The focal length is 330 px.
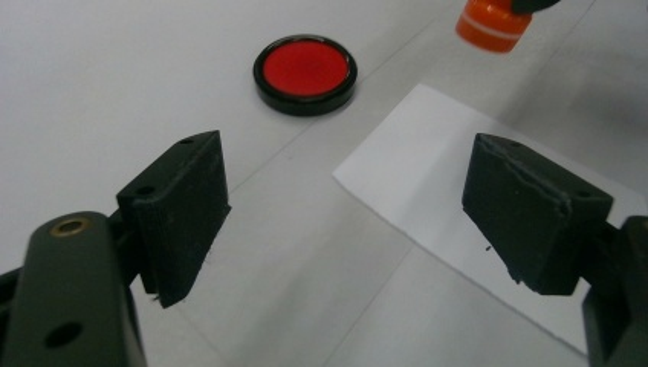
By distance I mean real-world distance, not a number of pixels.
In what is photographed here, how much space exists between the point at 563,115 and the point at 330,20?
0.601ft

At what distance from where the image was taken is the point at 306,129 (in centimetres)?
20.4

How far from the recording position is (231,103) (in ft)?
0.707

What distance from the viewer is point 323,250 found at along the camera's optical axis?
163 millimetres

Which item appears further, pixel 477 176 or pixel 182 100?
pixel 182 100

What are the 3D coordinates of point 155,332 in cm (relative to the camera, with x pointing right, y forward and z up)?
(-7.1, 14.0, -6.4)

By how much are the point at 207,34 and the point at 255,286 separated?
0.202m

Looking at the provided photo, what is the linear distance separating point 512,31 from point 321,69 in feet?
0.384

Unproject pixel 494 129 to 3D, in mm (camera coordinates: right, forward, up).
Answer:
(109, 208, 34)

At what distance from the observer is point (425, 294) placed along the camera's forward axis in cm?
15.2

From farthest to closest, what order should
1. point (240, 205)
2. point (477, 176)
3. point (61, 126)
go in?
point (61, 126), point (240, 205), point (477, 176)

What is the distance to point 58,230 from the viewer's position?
0.206 feet

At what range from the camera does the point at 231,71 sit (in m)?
0.232

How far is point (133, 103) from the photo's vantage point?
0.213 meters

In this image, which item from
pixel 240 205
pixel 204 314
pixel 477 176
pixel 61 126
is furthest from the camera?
pixel 61 126

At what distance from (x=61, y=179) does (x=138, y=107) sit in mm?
61

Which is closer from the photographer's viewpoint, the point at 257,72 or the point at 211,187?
the point at 211,187

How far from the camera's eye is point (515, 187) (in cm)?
6.9

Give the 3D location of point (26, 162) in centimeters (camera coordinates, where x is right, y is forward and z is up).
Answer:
(-16.7, 18.6, 1.1)

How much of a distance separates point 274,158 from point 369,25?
0.493 ft

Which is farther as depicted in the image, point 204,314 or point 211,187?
point 204,314

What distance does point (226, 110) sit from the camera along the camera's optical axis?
0.211 meters

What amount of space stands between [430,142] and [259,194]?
106 mm
